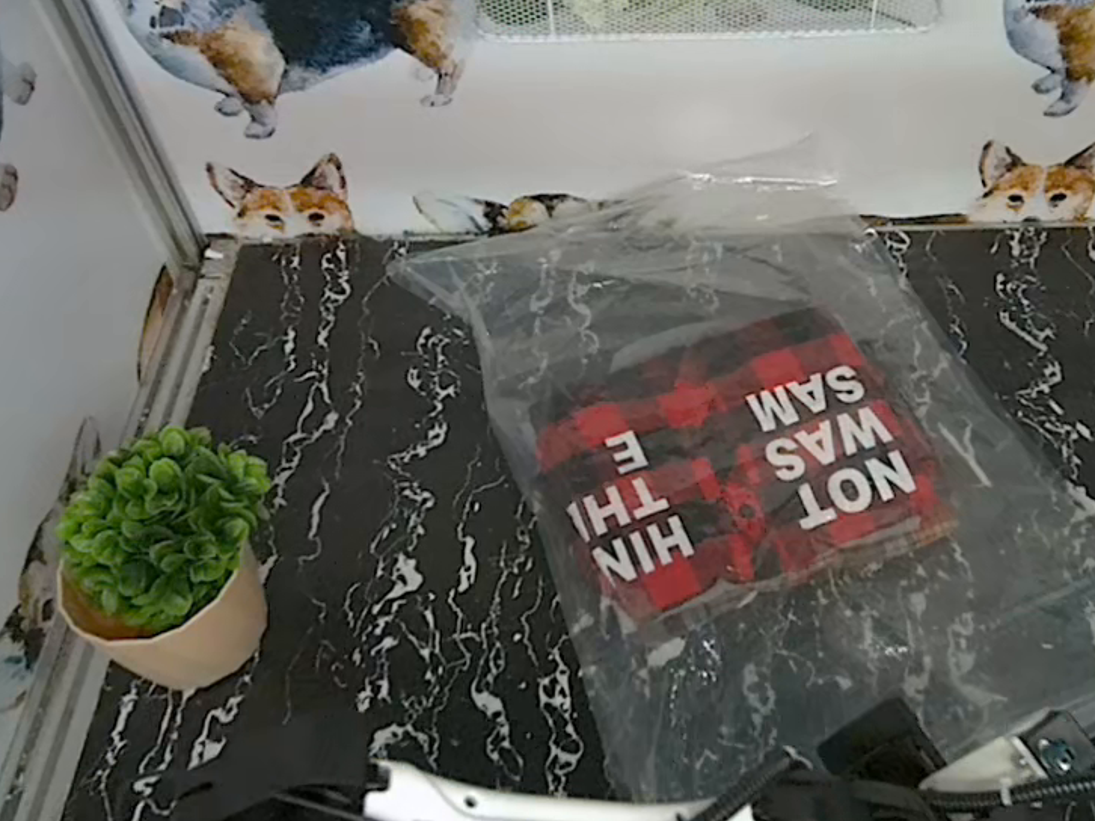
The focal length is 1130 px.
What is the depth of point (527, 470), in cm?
96.2
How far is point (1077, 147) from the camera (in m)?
1.212
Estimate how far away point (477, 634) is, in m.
0.944
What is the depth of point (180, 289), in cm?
126.2
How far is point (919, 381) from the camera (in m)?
1.114
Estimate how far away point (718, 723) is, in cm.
85.6
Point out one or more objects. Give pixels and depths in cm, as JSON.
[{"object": "green plant in beige pot", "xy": [160, 556], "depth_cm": 82.1}]
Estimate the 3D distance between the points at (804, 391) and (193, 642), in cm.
51.9
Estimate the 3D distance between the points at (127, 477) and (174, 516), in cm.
5.0
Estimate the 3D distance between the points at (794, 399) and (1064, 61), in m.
0.464
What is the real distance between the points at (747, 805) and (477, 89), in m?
0.816
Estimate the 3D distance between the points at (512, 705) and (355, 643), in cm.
14.7
